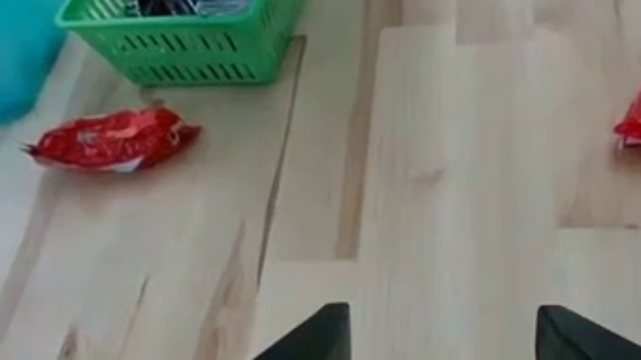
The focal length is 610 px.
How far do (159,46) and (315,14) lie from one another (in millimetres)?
98

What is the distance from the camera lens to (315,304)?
0.261 meters

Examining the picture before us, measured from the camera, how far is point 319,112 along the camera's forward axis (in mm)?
330

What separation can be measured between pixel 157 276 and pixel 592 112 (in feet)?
0.728

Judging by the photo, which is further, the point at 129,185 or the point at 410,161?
the point at 129,185

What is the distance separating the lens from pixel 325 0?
1.273 ft

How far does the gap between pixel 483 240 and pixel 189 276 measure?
13.5 cm

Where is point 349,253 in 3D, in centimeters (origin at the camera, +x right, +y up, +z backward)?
(1.4, -3.3, -27.2)

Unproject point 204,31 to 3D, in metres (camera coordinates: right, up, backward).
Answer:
(-0.056, 0.072, -0.314)

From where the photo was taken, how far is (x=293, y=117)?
13.11 inches

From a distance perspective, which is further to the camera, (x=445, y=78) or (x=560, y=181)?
(x=445, y=78)

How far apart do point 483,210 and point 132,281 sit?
6.50 inches

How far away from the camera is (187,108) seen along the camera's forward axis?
35.7cm

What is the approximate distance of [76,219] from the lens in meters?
0.326

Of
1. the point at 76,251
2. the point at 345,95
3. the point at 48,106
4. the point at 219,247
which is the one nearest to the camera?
the point at 219,247

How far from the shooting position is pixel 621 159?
0.266 m

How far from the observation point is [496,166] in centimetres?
28.1

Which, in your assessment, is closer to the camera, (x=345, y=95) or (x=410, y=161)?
(x=410, y=161)

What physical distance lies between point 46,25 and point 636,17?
1.151ft

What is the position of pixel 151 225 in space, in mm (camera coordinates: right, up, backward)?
(-82, -23, -311)

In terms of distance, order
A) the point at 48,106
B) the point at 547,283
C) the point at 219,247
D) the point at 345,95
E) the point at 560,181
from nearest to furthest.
1. the point at 547,283
2. the point at 560,181
3. the point at 219,247
4. the point at 345,95
5. the point at 48,106

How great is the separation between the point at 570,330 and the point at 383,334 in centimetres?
16.1

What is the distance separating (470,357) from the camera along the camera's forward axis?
0.752 ft
